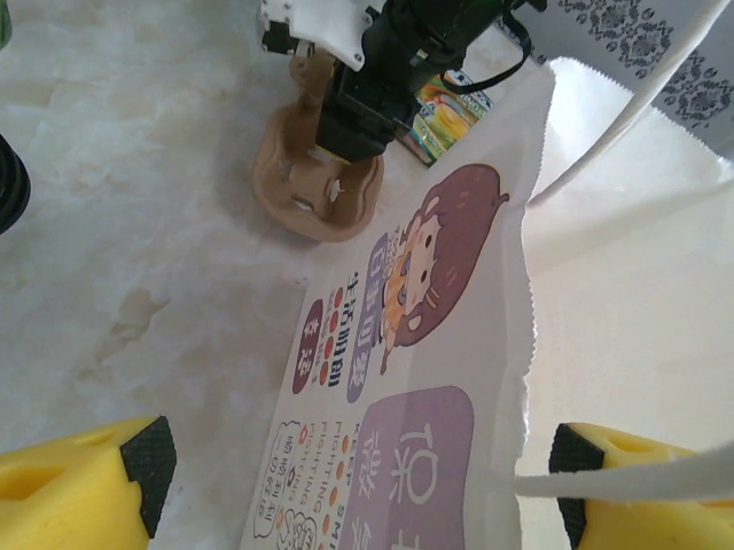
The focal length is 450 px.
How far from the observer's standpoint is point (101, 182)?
35.1 cm

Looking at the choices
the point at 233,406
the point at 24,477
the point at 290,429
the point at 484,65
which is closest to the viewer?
the point at 24,477

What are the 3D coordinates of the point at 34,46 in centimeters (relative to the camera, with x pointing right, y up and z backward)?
(-26.6, 19.1, -36.6)

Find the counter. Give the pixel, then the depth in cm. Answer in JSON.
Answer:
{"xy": [138, 262], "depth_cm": 34.2}

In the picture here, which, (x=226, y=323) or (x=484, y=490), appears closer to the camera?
(x=484, y=490)

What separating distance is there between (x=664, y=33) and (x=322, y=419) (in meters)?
0.688

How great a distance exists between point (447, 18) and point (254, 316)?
25.0cm

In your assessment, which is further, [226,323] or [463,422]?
[226,323]

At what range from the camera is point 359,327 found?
235mm

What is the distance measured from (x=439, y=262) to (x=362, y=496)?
0.306ft

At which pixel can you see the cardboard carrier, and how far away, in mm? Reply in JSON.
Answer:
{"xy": [315, 183], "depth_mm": 410}

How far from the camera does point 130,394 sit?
12.28 inches

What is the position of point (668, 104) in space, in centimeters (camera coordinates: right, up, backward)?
(45.4, 25.6, -65.6)

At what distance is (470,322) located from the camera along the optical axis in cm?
14.2

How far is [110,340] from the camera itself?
318 millimetres

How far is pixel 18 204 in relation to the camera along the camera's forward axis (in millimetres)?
301

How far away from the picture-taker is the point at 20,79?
0.353 metres

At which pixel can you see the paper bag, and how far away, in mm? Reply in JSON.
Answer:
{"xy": [459, 378], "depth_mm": 137}

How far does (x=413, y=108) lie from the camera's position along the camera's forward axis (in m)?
0.334
